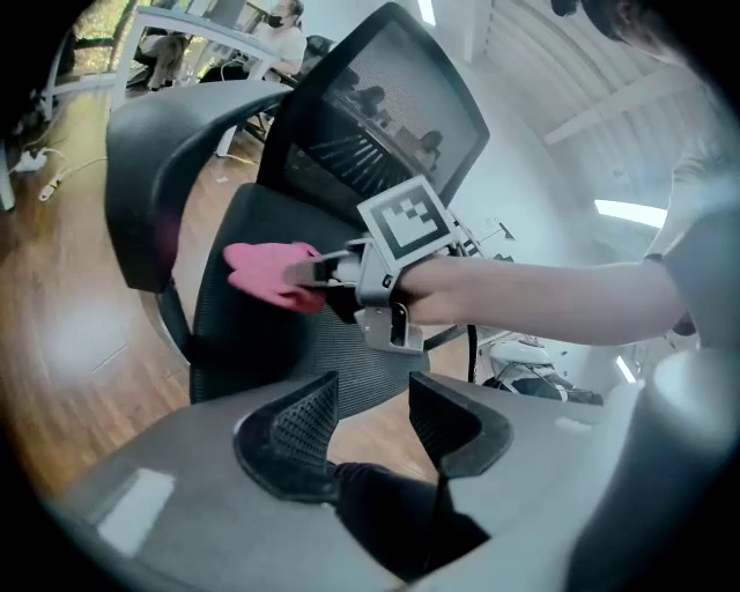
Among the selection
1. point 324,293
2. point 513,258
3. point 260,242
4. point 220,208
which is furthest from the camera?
point 513,258

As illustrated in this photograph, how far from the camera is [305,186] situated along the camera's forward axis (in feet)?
1.132

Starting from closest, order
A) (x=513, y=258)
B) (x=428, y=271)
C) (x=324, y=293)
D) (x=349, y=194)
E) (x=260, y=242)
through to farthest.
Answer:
1. (x=428, y=271)
2. (x=324, y=293)
3. (x=260, y=242)
4. (x=349, y=194)
5. (x=513, y=258)

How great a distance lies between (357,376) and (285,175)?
0.418 m

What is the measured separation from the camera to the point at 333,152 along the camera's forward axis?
28.3 cm

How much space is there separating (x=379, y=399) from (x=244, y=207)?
40.9cm

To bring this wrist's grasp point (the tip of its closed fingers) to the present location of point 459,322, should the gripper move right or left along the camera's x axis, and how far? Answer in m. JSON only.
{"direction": "right", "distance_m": 0.070}

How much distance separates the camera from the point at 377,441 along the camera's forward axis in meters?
0.641

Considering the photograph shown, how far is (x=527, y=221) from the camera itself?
6.400 feet

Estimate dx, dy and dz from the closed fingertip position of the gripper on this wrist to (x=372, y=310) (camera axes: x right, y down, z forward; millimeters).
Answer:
(-6, -38, 52)

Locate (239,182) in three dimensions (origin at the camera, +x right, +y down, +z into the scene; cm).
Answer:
(-77.3, -66.3, 78.5)

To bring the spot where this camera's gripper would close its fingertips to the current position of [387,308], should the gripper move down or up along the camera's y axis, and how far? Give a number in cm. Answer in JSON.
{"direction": "up", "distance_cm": 4.0}

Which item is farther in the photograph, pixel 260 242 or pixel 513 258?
pixel 513 258

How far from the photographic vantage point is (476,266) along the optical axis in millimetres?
130

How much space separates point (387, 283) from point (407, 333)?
6.0 cm

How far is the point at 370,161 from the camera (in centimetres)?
32.3

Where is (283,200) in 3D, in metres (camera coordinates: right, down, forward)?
(-0.186, -0.200, 0.326)

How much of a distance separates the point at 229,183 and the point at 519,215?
325.5 cm

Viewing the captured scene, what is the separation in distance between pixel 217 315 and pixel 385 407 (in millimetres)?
842

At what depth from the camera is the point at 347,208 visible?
1.406 feet

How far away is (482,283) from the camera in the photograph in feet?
0.417

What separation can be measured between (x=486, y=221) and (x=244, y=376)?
9.808 ft

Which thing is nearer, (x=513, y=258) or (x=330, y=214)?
(x=330, y=214)

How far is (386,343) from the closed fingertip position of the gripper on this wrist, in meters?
0.059

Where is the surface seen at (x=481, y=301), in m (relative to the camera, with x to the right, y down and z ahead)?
(0.090, 0.006, 0.129)

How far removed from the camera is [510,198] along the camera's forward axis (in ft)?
6.280

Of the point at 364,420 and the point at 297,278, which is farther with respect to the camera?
the point at 364,420
